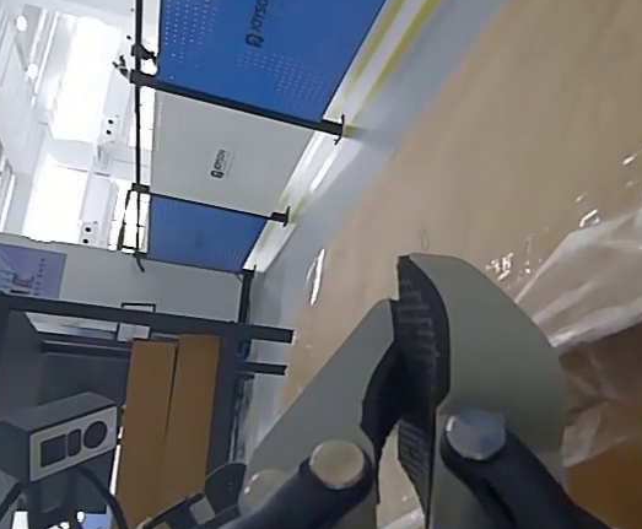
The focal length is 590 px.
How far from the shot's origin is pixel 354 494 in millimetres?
77

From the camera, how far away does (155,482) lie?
896mm

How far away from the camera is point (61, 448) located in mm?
370

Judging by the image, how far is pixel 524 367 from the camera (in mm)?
88

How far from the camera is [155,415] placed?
0.910m

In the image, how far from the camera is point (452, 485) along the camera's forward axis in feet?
0.262

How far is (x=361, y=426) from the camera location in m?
0.091
